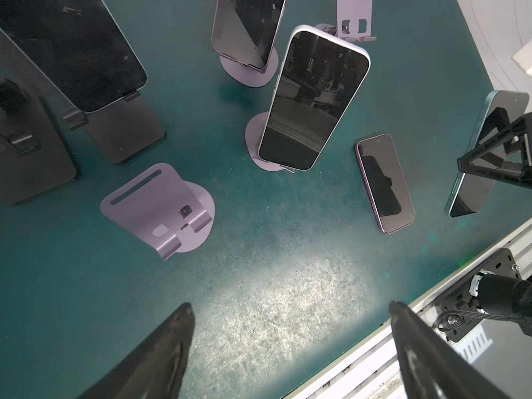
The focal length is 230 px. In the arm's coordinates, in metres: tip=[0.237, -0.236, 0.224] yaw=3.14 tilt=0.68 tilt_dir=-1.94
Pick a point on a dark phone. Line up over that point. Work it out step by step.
Dark phone: pixel (63, 29)
Where the gripper would land: (242, 258)
Error right in the picture ≈ -0.156 m
Error up in the picture ≈ 0.183 m
Picture right, in the arm's axes = (cos(yaw), sin(yaw)) = (cos(3.14), sin(3.14)) = (-1.000, 0.002)
Picture up, in the arm's axes = (-sin(yaw), cos(yaw)) = (-0.002, -1.000)
Move = error right × picture right + error up × picture up = -0.156 × (-1.000, 0.002) + 0.183 × (-0.002, -1.000) = (0.156, -0.183) m
Goal = tip + move = (0.237, -0.236) + (0.156, -0.183) = (0.393, -0.419) m
Distance to move = √(0.156² + (-0.183)²) = 0.240 m
Lined up before moving (within 0.02 m)? 0.240 ≥ 0.02, so no
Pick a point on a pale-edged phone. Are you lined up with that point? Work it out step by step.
Pale-edged phone: pixel (246, 15)
Where the gripper would land: (242, 258)
Error right in the picture ≈ -0.009 m
Error up in the picture ≈ 0.262 m
Picture right, in the arm's axes = (cos(yaw), sin(yaw)) = (cos(3.14), sin(3.14)) = (-1.000, 0.002)
Picture up, in the arm's axes = (-sin(yaw), cos(yaw)) = (-0.002, -1.000)
Move = error right × picture right + error up × picture up = -0.009 × (-1.000, 0.002) + 0.262 × (-0.002, -1.000) = (0.008, -0.262) m
Goal = tip + move = (0.237, -0.236) + (0.008, -0.262) = (0.245, -0.498) m
Distance to move = √(0.008² + (-0.262)²) = 0.262 m
Lined up (within 0.02 m)? 0.262 ≥ 0.02, so no
